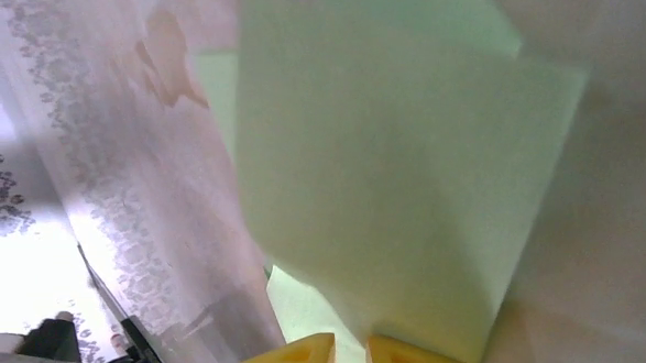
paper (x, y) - [407, 177]
